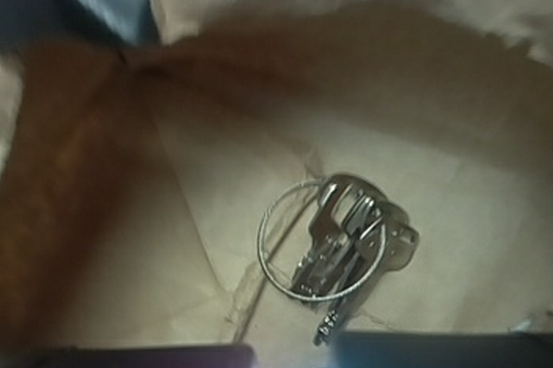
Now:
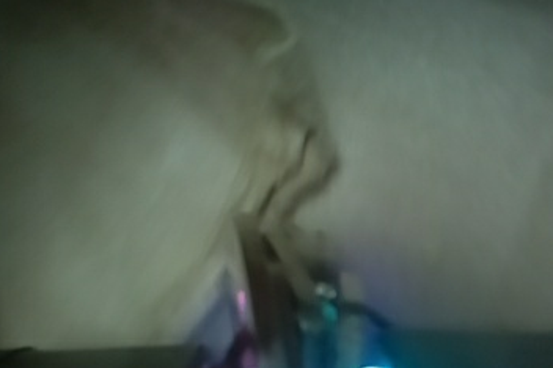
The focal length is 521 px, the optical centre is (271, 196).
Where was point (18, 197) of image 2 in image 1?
[170, 192]
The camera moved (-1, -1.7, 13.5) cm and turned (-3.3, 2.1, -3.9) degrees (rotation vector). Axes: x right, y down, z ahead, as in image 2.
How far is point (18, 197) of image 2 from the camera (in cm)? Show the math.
Match in image 1: (170, 192)
Lens distortion: small
Corrected for the turn = (170, 192) rotated by (3.3, -2.1, 3.9) degrees = (151, 154)
Disparity in x = 151 - 18 = 133 px
Pixels from centre = 151 - 271 = -120 px
Depth = (focal length · move right - pixels from centre · move ahead) / disparity = (521 · (-1) - (-120) · 13.5) / 133 = (-521 - (-1620)) / 133 = 1099 / 133 = 8.3 cm
